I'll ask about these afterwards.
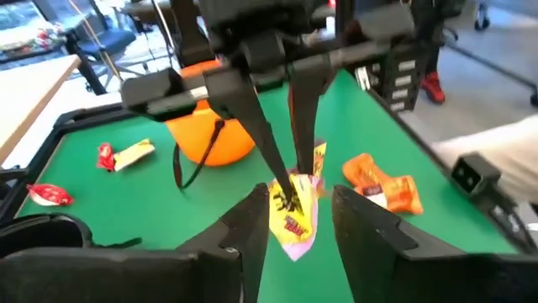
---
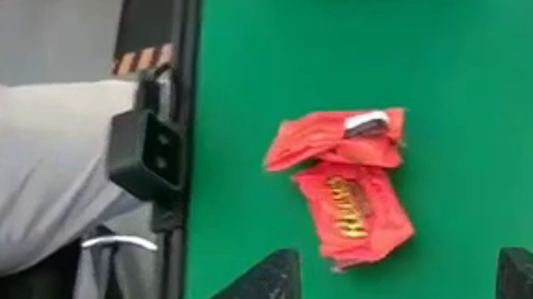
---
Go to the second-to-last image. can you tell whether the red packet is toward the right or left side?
left
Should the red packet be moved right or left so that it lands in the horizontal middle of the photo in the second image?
left
